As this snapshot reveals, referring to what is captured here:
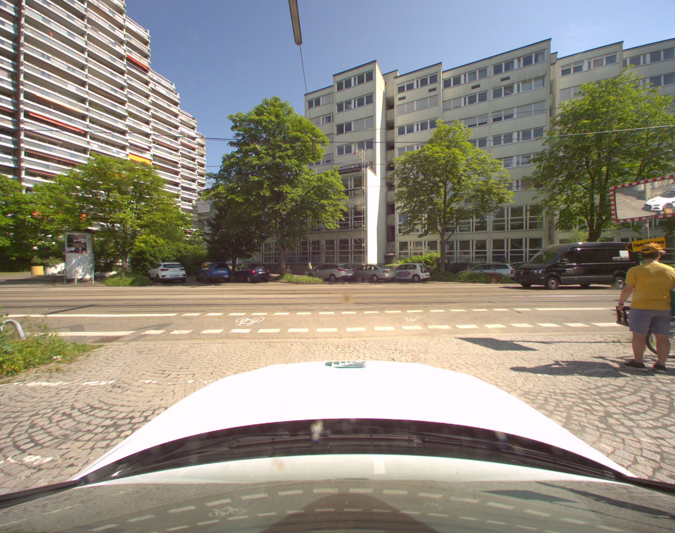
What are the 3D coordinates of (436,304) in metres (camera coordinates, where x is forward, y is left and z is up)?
(9.16, -3.43, -1.42)

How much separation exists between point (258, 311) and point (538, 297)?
37.3 feet

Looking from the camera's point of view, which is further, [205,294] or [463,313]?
[205,294]

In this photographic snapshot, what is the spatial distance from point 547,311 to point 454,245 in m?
25.5

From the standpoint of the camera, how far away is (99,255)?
24.6 metres

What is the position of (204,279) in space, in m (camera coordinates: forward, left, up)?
(19.06, 10.37, -1.08)

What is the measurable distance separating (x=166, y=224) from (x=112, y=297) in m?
14.5

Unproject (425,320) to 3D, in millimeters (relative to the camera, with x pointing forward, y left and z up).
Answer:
(6889, -2273, -1499)

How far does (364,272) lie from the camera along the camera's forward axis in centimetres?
2029

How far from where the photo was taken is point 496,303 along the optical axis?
9.41 meters

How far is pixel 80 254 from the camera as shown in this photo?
1986cm

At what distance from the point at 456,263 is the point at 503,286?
33.8ft

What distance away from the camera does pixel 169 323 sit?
6.91 metres

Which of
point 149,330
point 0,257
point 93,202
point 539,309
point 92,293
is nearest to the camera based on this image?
point 149,330

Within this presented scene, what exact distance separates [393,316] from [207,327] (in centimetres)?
509

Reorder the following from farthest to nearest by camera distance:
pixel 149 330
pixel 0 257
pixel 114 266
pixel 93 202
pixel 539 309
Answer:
pixel 0 257, pixel 114 266, pixel 93 202, pixel 539 309, pixel 149 330

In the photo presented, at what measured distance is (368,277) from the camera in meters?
20.1

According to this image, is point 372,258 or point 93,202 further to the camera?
point 372,258

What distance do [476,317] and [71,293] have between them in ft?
62.5

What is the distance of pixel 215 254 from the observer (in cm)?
2425

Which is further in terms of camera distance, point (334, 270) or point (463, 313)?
point (334, 270)

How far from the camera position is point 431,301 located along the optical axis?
9.90 metres

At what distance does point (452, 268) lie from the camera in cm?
2571
